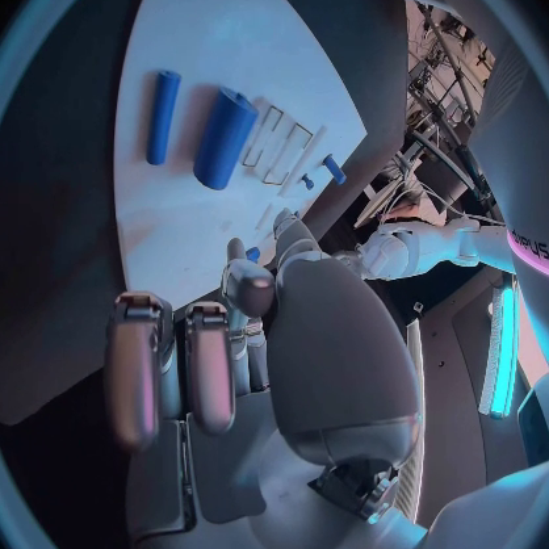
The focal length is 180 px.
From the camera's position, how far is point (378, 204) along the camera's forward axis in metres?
1.55

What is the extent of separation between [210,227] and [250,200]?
0.205ft

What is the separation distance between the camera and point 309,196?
1.160 ft

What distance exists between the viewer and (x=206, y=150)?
116mm

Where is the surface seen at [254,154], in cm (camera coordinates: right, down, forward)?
(-2.0, -9.7, 16.2)

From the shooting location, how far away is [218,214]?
0.21 meters

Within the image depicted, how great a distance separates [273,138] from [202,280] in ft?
0.79

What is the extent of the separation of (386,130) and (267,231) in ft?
1.24

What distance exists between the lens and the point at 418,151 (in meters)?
0.94

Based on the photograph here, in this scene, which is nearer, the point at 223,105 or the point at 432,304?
the point at 223,105

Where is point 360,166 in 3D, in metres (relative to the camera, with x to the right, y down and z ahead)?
(0.237, -0.244, 0.423)

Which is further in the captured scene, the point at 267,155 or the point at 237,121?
the point at 267,155

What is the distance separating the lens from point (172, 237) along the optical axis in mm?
182

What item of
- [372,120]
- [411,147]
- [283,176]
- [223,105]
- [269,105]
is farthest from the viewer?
[411,147]

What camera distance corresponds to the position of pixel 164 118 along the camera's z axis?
0.262 ft

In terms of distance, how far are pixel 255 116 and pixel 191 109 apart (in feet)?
0.15

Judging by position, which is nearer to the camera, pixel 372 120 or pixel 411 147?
pixel 372 120

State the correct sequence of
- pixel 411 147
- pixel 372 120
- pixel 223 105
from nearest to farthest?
pixel 223 105
pixel 372 120
pixel 411 147

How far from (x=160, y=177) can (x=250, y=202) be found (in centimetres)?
13.6

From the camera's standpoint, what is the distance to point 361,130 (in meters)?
0.28

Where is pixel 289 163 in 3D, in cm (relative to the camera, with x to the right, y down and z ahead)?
(1.8, -10.8, 19.9)

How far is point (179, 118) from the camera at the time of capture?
0.10 meters

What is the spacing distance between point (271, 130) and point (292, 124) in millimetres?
23
